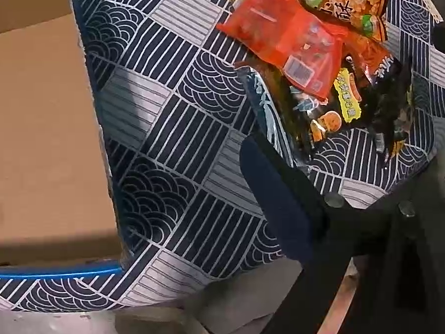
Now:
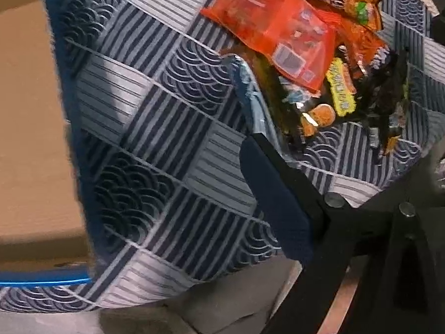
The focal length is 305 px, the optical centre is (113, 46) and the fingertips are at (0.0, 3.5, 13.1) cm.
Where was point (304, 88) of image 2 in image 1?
[313, 96]
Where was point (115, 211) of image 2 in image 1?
[138, 213]
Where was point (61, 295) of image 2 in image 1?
[84, 294]
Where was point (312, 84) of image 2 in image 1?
[320, 92]
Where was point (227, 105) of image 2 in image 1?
[241, 114]
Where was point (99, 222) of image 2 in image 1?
[124, 224]
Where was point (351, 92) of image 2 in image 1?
[357, 99]
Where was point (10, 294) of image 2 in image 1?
[34, 293]
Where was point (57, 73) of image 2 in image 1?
[90, 84]
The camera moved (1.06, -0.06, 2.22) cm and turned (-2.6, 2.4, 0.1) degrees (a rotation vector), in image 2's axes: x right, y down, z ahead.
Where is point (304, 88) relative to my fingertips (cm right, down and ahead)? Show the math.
In image 1: (313, 96)
Lens distortion: too large to triangulate
Depth by eye ≈ 23.8 cm
Right of the camera ≈ 17.5 cm
Down from the camera ≈ 3.8 cm
From the fingertips = (right, down, depth) − fingertips = (17.5, 3.8, 23.8) − (0.0, 3.5, 13.1) = (17.5, 0.3, 10.7) cm
Between the fingers? no
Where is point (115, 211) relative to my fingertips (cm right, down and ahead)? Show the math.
In image 1: (138, 213)
Lens distortion: too large to triangulate
Depth by eye ≈ 24.5 cm
Right of the camera ≈ 0.2 cm
Down from the camera ≈ 14.7 cm
From the fingertips = (right, down, depth) − fingertips = (0.2, 14.7, 24.5) − (0.0, 3.5, 13.1) = (0.2, 11.2, 11.4) cm
Between the fingers? no
